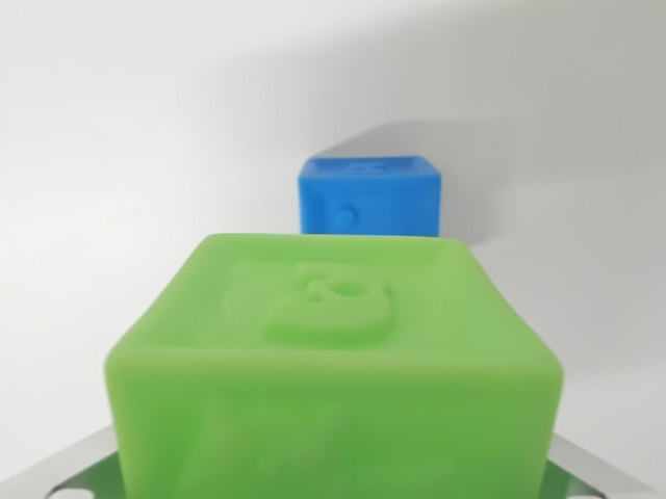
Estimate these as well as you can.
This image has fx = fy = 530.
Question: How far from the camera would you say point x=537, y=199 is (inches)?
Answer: Approximately 9.7 inches.

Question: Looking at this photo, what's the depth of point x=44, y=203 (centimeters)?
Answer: Looks like 24.8 centimeters.

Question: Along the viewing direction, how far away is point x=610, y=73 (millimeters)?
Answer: Estimated at 231 millimeters.

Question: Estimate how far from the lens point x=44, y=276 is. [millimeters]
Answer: It's 259 millimeters away.

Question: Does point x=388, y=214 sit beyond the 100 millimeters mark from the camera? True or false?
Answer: True

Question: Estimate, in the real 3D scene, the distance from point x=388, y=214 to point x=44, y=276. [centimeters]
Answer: ~17.6 centimeters

